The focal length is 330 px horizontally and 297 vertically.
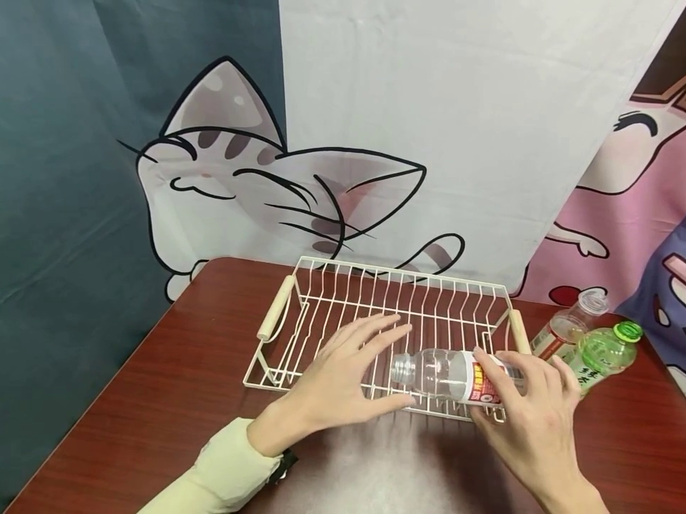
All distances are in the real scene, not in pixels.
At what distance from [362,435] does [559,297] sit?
0.553 m

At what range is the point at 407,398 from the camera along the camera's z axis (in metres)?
0.367

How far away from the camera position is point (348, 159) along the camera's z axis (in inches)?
23.25

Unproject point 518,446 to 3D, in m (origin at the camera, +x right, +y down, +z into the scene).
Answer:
(0.180, 0.215, 0.330)

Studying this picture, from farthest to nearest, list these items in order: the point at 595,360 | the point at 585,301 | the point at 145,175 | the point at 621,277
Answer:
the point at 621,277
the point at 145,175
the point at 585,301
the point at 595,360

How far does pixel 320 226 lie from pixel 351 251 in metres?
0.099

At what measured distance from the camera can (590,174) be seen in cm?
53.2

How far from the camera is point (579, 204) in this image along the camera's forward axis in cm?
57.3

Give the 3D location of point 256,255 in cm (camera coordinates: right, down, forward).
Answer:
(-20.3, -0.5, 80.7)

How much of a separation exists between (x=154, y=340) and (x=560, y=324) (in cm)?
73.9

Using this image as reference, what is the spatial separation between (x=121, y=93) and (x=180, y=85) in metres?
0.082

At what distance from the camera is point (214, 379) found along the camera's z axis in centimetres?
56.9

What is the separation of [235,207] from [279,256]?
0.157 meters

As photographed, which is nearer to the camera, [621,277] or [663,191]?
[663,191]

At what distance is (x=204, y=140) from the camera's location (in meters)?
0.622

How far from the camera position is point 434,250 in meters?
0.697

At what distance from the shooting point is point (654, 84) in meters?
0.518

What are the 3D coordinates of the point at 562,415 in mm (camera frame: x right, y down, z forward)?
(227, 182, 329)

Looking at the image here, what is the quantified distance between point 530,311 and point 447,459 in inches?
16.97

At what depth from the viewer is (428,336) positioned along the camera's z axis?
656 millimetres

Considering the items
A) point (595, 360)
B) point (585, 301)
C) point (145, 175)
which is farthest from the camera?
point (145, 175)

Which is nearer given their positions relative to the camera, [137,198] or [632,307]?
[137,198]

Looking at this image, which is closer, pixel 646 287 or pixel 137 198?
pixel 137 198
